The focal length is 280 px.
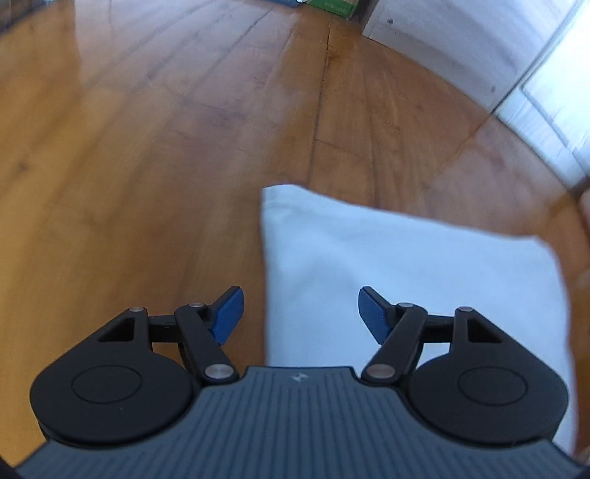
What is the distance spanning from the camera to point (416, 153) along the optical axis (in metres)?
0.267

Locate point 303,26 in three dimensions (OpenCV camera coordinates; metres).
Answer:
(0.007, -0.361, 0.372)

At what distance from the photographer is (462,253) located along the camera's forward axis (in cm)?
21.7

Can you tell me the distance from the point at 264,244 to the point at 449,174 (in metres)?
0.235

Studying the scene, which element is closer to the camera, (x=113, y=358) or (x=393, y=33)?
(x=113, y=358)

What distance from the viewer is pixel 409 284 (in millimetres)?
181

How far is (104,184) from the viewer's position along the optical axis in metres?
0.146

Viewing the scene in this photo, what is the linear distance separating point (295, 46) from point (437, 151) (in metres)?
0.236

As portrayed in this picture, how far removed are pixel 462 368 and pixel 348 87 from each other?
0.318 m

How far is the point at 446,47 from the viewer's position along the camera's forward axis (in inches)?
19.56

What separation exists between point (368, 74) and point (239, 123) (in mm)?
243

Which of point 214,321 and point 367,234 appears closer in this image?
point 214,321

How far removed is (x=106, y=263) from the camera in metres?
0.126

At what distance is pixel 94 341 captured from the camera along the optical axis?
6.3cm

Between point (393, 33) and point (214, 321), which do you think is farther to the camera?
point (393, 33)

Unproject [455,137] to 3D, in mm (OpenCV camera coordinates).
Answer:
(226, -141, 332)

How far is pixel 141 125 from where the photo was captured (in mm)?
176

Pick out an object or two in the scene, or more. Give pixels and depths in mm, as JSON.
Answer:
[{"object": "white cloth", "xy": [405, 276], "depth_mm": 183}, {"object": "wooden floor", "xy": [147, 147], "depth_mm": 169}]
